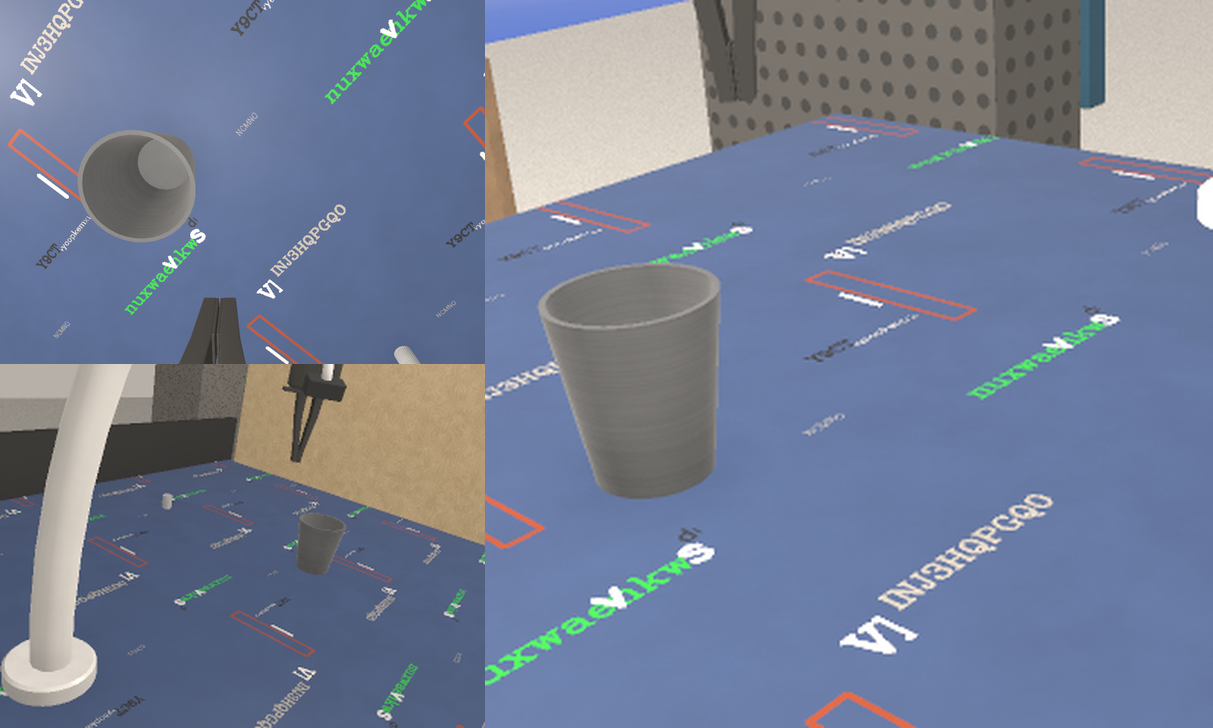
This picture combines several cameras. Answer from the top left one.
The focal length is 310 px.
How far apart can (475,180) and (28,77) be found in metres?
0.426

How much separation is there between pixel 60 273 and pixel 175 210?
6.77 inches

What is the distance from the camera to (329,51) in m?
0.268

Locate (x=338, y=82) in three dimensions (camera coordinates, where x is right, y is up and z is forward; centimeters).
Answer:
(8.6, 8.9, 27.5)

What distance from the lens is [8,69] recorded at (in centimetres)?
26.6

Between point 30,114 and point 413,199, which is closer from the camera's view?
point 30,114

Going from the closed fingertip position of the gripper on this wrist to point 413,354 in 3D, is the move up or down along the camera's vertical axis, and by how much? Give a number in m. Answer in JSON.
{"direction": "down", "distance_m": 0.136}

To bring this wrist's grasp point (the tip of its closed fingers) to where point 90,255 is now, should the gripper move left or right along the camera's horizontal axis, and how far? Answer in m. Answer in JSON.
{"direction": "left", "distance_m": 0.145}

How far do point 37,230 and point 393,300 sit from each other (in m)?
0.379

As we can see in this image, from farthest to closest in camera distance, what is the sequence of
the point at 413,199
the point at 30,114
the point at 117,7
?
the point at 413,199
the point at 30,114
the point at 117,7

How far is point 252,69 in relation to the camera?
27.1cm

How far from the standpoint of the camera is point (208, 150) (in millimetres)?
288

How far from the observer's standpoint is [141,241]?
21.7cm

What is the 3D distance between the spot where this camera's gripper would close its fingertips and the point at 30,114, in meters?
0.260

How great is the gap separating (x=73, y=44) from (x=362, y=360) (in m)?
0.439

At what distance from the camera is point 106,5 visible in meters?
0.255

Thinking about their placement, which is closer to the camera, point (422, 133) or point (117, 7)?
point (117, 7)

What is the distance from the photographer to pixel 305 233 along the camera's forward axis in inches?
12.29

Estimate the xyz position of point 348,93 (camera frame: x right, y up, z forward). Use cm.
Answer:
(9.6, 8.0, 27.8)

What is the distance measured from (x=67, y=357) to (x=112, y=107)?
0.931ft

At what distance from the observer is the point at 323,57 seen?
0.884 feet

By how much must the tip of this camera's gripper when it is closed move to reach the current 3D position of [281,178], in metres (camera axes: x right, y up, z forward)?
(0.047, 0.059, 0.166)

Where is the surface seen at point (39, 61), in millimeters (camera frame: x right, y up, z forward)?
(-175, 104, 265)

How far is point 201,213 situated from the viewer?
30.4 cm

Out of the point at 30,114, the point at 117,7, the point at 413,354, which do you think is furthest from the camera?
the point at 413,354

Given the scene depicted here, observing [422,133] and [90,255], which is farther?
[90,255]

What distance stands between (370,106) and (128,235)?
23.4 centimetres
